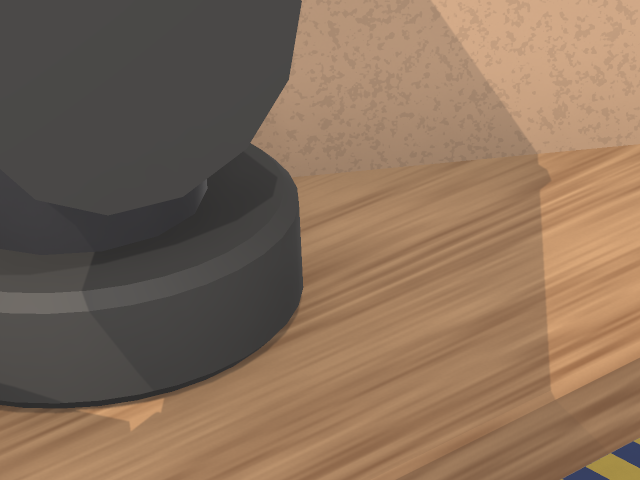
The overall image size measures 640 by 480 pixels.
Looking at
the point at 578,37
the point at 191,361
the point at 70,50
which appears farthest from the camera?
the point at 578,37

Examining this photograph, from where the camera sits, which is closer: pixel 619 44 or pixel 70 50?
pixel 70 50

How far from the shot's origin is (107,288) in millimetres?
573

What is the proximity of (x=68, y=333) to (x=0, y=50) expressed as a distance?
0.080m

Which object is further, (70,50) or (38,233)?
(38,233)

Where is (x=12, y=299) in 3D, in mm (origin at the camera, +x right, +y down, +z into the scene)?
(-80, 16, 572)

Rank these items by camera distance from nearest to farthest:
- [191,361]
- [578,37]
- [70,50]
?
[70,50] → [191,361] → [578,37]

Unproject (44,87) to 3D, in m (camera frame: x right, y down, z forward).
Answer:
(-0.069, -0.038, 0.548)

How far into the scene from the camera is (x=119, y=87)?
558 mm

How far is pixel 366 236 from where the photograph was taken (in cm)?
67.3

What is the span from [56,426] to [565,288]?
0.514 ft

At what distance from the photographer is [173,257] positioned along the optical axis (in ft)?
1.927

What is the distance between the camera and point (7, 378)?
58.1 centimetres

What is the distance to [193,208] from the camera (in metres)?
0.610

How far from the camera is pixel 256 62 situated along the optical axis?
57.5 cm

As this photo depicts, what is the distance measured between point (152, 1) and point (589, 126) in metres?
0.215

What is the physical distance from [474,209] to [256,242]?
113mm

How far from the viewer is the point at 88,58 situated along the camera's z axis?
0.551 metres

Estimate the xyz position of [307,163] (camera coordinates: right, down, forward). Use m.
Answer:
(-0.004, -0.025, 0.714)

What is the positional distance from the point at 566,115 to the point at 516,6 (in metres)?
0.043

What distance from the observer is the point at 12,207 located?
589mm

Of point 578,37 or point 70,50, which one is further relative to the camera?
point 578,37

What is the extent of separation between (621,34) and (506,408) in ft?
0.587
